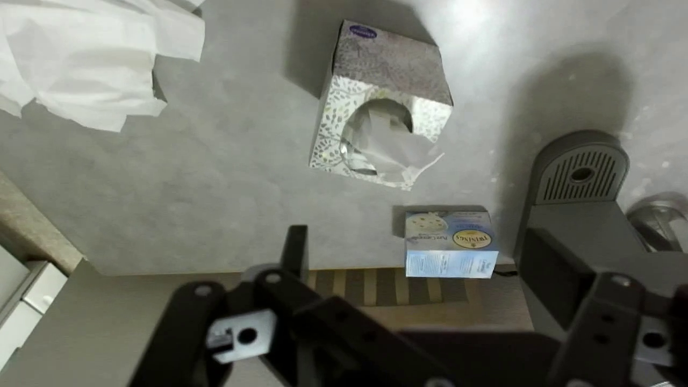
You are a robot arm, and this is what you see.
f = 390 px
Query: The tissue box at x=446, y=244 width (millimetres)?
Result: 126 mm.
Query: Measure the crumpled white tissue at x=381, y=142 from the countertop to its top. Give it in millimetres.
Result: 209 mm.
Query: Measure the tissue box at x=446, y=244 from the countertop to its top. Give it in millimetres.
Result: 83 mm.
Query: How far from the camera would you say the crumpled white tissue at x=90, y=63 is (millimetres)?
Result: 424 mm.
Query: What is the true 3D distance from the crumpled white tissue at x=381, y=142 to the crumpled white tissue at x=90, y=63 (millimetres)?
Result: 332 mm.
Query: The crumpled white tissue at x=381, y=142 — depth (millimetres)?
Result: 333 mm.
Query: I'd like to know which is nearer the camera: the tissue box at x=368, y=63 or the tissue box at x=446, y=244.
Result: The tissue box at x=368, y=63.
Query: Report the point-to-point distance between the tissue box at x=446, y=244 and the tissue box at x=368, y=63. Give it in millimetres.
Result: 304 mm.
